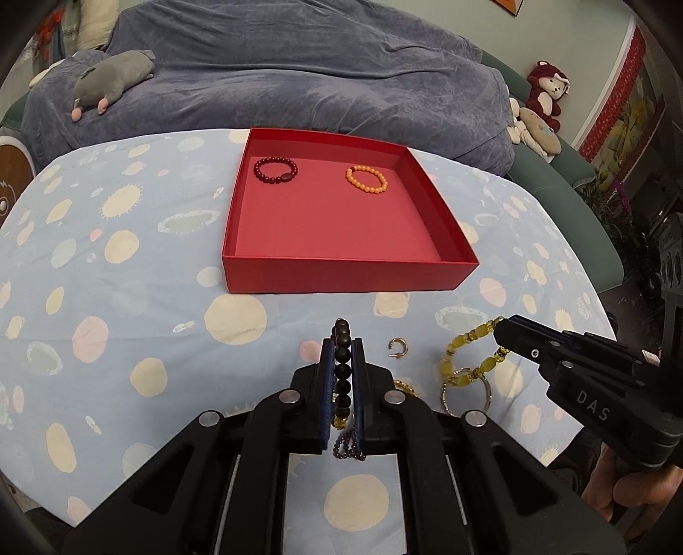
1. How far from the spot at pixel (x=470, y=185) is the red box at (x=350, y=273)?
Best guess: 401 millimeters.
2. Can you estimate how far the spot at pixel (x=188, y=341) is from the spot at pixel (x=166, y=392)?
They're about 47 millimeters apart.
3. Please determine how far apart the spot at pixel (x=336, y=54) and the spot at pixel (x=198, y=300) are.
About 1220 millimeters apart.
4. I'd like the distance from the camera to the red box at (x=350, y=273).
The red box at (x=350, y=273) sits about 217 millimeters away.
